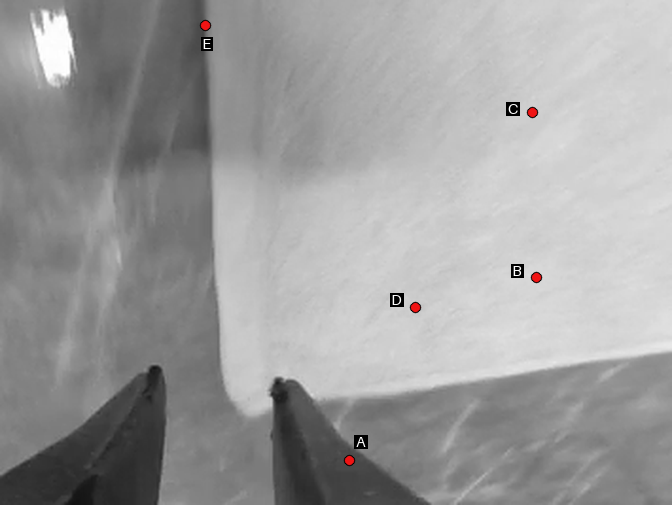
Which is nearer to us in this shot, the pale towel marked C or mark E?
Mark E.
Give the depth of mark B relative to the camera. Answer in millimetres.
Around 239 millimetres.
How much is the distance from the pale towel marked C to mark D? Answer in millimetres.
Around 67 millimetres.
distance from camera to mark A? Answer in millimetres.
Around 99 millimetres.
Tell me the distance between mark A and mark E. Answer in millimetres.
Around 116 millimetres.
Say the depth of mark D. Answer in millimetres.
Around 236 millimetres.
